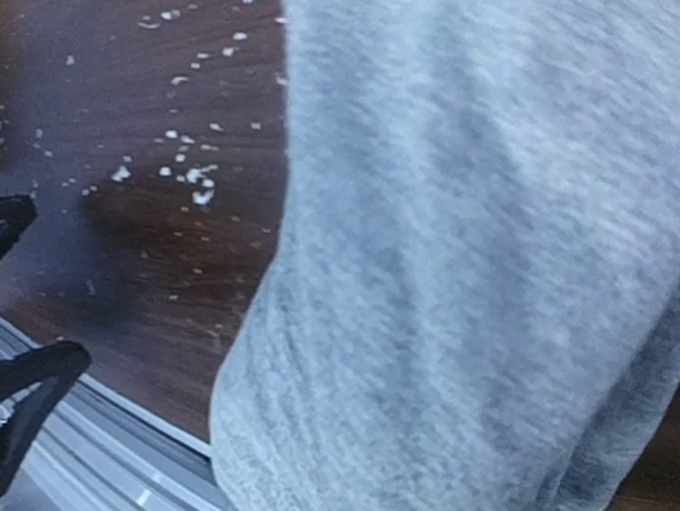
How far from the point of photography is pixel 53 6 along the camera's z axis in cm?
20.6

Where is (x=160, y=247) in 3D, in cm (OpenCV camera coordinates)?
(-6.4, -0.3, 18.1)

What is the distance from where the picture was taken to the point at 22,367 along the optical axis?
15.6 centimetres

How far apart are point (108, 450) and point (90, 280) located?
10.4cm

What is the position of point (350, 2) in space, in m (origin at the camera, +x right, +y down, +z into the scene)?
(0.001, -0.052, 0.099)

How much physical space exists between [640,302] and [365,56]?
67mm

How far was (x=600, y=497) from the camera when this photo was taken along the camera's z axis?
10.0cm

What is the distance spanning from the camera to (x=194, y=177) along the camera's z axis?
0.161 meters

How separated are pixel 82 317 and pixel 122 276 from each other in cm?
5.6

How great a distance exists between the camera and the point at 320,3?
0.342 feet

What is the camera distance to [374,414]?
8.6 centimetres

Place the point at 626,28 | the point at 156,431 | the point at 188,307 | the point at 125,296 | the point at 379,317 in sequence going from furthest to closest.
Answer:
the point at 156,431, the point at 125,296, the point at 188,307, the point at 379,317, the point at 626,28

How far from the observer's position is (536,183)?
76mm

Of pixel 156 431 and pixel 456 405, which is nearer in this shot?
pixel 456 405

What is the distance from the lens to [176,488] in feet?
0.720

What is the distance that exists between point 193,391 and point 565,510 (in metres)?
0.138

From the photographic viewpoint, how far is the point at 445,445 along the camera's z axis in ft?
0.255

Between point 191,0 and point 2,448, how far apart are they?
17.6cm

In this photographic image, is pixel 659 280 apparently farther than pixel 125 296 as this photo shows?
No

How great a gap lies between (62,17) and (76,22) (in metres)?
0.016

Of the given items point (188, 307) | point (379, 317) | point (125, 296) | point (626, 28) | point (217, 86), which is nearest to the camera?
point (626, 28)

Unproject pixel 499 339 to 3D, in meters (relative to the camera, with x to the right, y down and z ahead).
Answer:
(0.024, 0.013, 0.077)

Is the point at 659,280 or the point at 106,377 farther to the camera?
the point at 106,377
